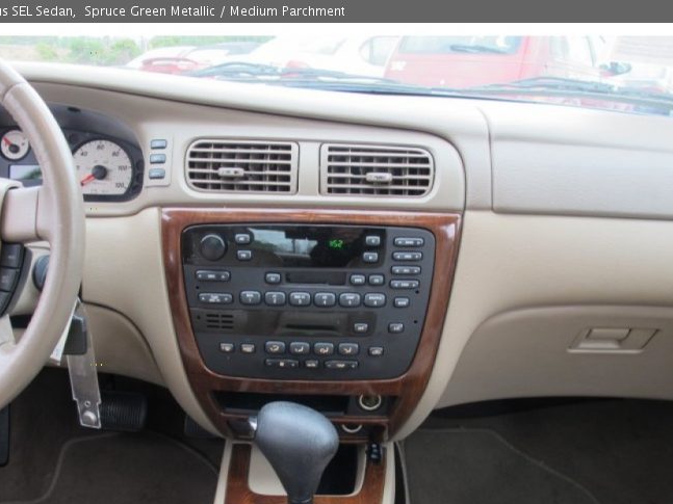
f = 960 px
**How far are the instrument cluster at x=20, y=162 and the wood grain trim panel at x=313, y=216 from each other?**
Roughly 36.1 cm.

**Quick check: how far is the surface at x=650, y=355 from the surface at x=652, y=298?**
I'd say 12.5 cm.

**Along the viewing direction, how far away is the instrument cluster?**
Its depth is about 110.4 cm.

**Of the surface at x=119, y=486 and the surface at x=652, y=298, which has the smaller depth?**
The surface at x=652, y=298, I think.

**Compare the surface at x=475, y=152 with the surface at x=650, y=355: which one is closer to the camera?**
The surface at x=475, y=152 is the nearer one.

